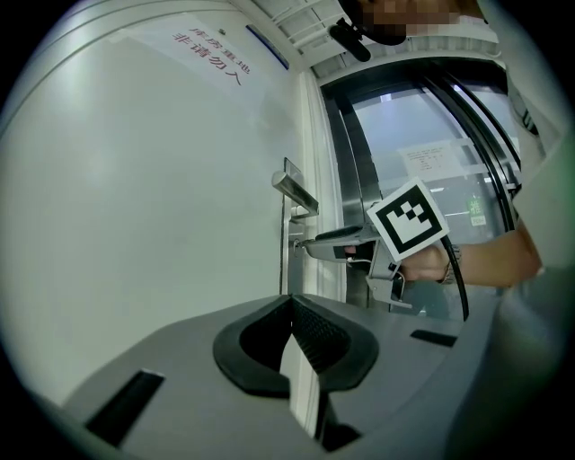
far object the point at <191, 178> vs the point at <314, 133>: The point at <314, 133>.
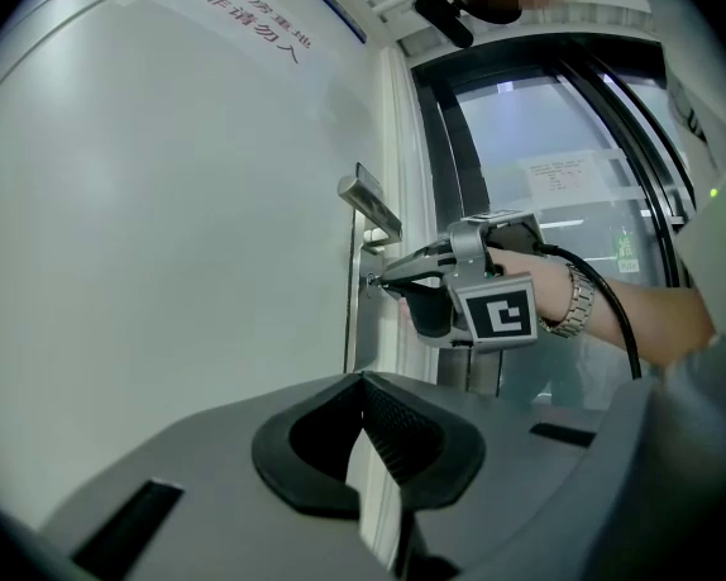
far object the point at <234, 313> vs the point at <435, 296>: The point at <435, 296>.
